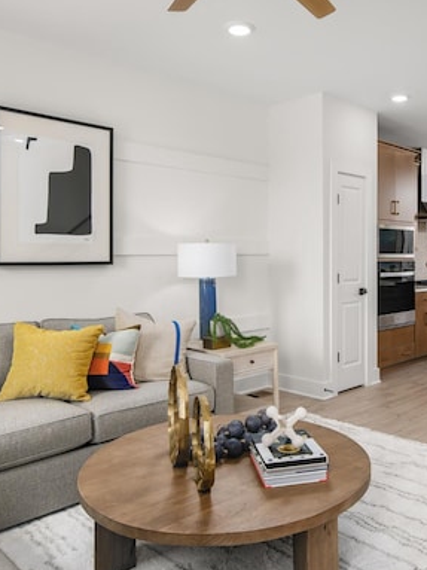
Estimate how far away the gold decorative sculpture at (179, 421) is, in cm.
202.3
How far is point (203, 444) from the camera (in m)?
1.81
